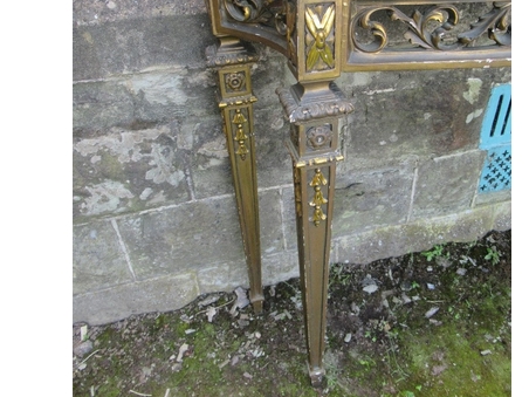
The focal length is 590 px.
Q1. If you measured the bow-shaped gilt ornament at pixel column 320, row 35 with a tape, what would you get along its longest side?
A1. 0.123 m

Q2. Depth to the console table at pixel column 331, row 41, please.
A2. 1.152 m

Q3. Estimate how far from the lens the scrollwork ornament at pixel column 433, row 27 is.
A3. 1.192 m

